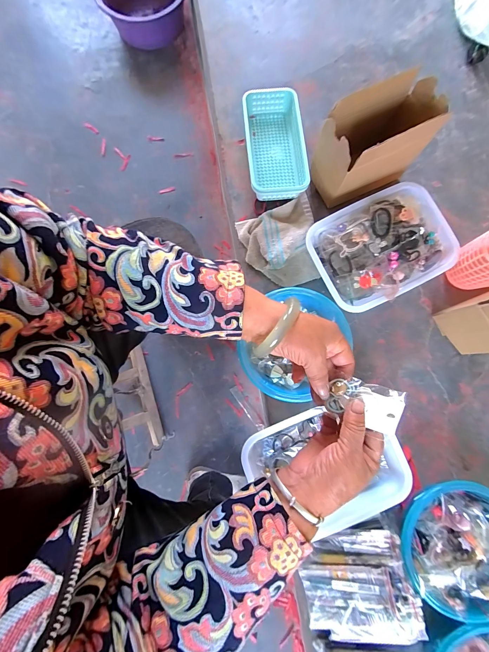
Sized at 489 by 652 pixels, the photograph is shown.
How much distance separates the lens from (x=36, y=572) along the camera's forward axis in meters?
0.136

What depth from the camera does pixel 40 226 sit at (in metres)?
0.221

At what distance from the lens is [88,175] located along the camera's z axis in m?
0.878

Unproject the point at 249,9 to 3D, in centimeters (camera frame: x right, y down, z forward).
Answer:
(1.3, -83.3, 72.5)

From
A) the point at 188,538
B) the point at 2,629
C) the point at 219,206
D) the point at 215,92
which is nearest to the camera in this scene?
the point at 2,629

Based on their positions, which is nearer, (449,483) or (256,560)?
(256,560)

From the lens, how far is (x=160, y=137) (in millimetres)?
885

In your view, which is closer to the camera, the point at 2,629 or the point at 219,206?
the point at 2,629

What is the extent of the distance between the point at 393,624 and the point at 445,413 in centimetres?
38.1

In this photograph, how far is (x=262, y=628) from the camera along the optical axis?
2.381 feet

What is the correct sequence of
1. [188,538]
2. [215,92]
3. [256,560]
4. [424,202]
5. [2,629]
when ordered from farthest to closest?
[215,92]
[424,202]
[188,538]
[256,560]
[2,629]

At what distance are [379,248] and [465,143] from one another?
425mm

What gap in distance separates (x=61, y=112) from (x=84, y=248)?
3.276ft

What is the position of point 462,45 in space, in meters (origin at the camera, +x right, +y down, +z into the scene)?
(0.572, -0.735, 0.722)

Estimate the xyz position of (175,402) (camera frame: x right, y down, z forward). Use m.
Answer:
(-0.198, 0.218, 0.784)

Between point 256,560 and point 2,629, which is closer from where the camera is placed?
point 2,629

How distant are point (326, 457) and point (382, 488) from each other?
0.362 metres

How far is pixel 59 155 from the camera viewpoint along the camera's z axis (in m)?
0.885

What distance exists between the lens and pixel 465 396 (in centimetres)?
60.7

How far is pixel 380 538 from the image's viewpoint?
0.497 meters

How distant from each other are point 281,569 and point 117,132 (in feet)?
3.754

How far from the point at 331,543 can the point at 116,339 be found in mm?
534

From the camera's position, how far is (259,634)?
0.723 meters
